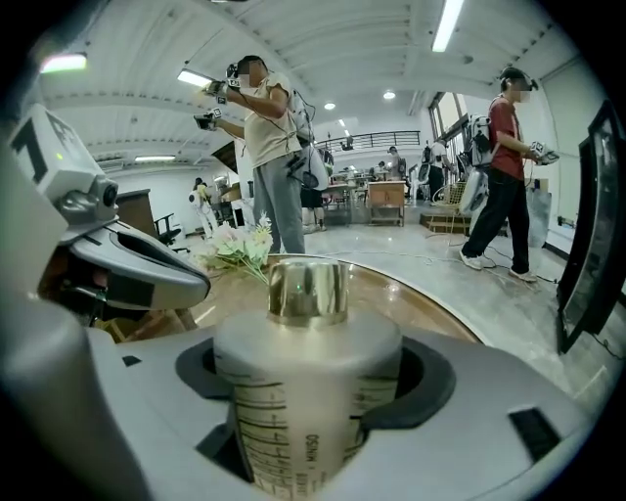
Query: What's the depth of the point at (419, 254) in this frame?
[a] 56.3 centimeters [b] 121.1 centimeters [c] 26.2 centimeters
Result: b
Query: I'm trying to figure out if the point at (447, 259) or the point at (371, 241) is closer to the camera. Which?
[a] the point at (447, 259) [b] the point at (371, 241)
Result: a
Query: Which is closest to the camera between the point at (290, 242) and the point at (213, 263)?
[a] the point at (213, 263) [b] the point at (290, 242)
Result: a
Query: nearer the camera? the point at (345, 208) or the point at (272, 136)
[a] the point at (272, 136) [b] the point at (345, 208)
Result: a
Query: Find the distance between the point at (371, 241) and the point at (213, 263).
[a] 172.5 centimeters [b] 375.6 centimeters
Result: a
